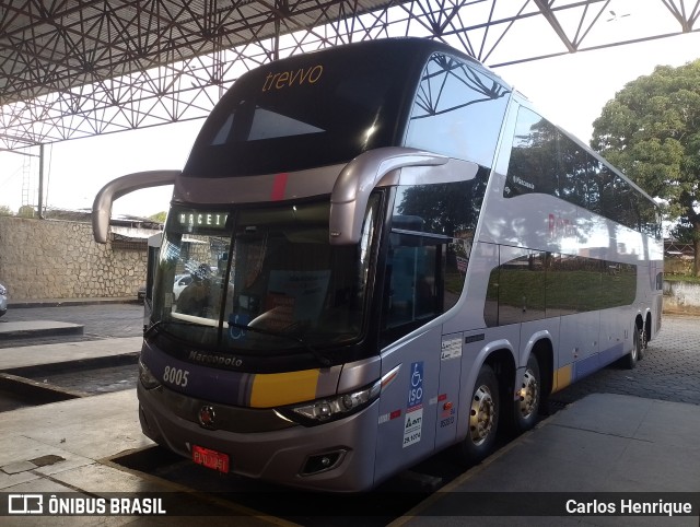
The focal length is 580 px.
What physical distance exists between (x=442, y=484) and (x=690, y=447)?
8.31ft

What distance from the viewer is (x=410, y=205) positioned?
423 cm

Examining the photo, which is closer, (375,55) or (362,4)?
(375,55)

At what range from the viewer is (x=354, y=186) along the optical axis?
3244 mm

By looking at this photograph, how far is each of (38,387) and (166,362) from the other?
429 centimetres

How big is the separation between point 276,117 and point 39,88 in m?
23.1

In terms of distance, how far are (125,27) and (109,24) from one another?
1.19 metres

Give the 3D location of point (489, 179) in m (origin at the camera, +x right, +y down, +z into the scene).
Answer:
(1.27, -0.76, 5.33)

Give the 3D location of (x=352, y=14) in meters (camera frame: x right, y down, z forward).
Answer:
(0.07, -5.99, 14.03)

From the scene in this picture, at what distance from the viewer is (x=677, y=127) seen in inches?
970

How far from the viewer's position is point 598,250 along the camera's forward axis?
8664mm

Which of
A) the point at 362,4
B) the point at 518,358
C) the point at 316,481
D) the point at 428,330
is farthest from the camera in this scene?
the point at 362,4

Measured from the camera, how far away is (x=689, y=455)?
17.7 ft

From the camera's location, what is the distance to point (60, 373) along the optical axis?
9.08m

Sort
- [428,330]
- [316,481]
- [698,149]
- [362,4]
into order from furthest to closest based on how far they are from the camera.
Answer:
[698,149] > [362,4] > [428,330] > [316,481]

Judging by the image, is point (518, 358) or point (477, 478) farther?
point (518, 358)

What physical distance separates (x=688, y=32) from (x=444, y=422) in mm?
9449

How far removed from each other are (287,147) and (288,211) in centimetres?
58

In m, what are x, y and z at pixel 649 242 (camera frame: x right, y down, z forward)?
(6.57, -0.47, 12.80)

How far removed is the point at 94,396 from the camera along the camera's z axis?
720 centimetres

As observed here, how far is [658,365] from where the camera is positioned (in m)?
11.9

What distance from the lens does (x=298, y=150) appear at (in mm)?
4293
